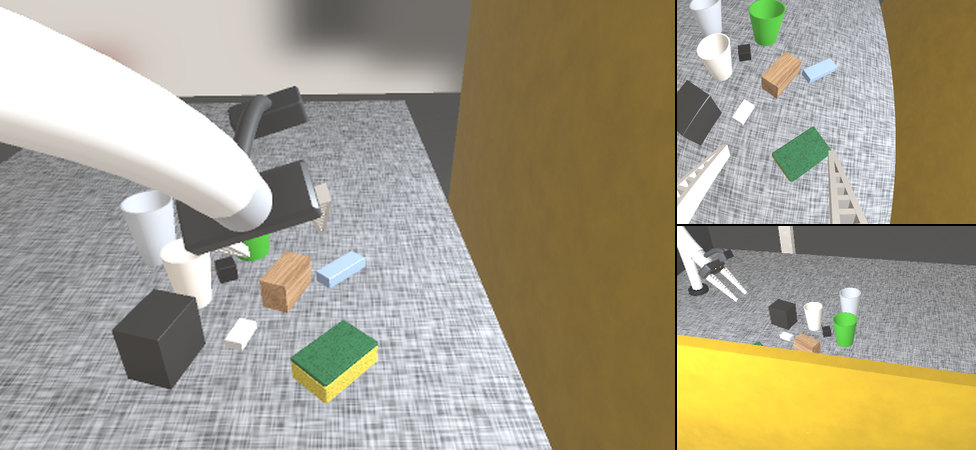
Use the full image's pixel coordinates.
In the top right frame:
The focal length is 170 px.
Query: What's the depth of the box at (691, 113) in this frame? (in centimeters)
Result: 21.9 cm or so.
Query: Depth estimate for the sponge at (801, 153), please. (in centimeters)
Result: Around 30.2 cm.
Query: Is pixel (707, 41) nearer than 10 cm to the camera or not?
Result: Nope
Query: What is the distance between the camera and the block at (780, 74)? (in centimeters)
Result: 33.2 cm.
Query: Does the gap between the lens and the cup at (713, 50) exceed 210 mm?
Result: Yep
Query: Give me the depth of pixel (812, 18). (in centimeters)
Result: Around 49.7 cm.
